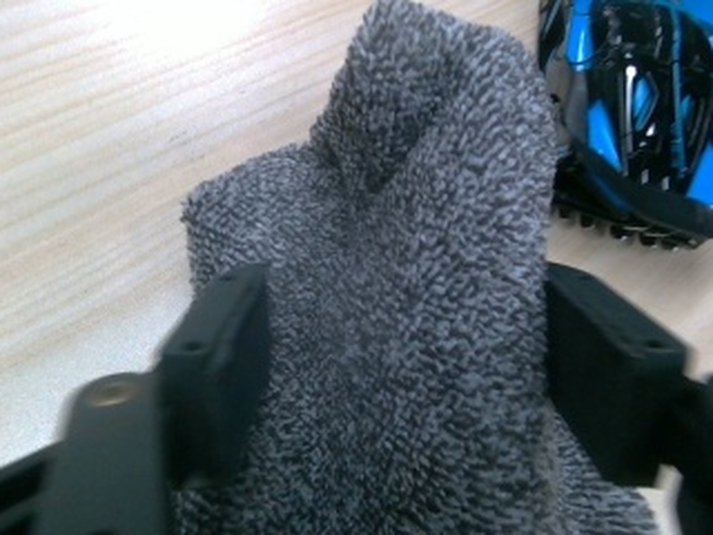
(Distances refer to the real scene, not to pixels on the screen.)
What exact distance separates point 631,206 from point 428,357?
88 millimetres

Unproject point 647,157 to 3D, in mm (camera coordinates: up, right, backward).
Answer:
(33, 88, -145)

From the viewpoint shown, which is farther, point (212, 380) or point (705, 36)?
point (705, 36)

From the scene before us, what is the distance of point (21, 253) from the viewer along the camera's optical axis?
13.3cm

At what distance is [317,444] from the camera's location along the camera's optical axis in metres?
0.095

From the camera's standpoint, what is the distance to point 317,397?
9.7 centimetres

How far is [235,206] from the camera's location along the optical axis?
118mm

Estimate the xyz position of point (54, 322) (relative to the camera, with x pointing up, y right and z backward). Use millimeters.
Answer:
(-15, -81, -128)

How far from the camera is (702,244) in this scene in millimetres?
163

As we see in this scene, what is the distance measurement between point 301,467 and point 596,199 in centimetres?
11.6

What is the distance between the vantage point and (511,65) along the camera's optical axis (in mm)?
87

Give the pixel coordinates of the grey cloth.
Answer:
(384, 302)

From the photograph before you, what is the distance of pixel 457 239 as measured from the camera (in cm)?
8.4

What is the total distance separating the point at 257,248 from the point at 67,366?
61 mm

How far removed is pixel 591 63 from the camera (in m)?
0.159

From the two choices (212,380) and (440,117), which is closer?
(212,380)

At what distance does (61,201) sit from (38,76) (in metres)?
0.049

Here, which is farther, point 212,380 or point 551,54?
point 551,54
